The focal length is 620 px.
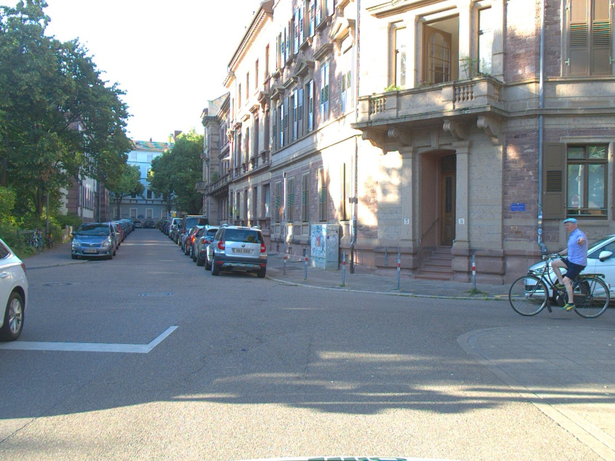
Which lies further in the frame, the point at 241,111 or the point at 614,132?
the point at 241,111

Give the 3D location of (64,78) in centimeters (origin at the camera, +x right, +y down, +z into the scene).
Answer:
(-1318, -785, 3407)

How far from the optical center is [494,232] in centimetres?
1786

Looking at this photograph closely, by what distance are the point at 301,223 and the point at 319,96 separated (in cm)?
572

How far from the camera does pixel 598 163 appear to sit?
17483 mm

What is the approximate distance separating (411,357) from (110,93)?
3274 cm

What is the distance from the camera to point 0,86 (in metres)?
36.4

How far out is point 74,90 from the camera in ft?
112

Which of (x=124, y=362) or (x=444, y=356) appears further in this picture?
(x=444, y=356)

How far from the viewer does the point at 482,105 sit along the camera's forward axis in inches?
668

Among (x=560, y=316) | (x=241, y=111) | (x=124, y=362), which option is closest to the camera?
(x=124, y=362)

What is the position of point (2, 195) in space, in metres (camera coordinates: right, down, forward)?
(-14.84, -1.62, 30.61)

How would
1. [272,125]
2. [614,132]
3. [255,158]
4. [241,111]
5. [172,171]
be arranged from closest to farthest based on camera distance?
[614,132] → [272,125] → [255,158] → [241,111] → [172,171]

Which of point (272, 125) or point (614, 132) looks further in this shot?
point (272, 125)

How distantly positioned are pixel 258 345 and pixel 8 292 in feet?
10.4

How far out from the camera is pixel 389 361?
6.63 meters

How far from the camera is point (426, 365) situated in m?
6.53

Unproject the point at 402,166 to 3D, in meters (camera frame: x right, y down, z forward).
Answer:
(3.07, -1.97, 19.97)

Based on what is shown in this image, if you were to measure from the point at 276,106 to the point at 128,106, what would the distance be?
926 cm

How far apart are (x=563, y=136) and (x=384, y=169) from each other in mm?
5795

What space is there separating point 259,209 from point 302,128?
10858 millimetres

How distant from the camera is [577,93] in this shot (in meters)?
16.9

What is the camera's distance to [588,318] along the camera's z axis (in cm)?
1018
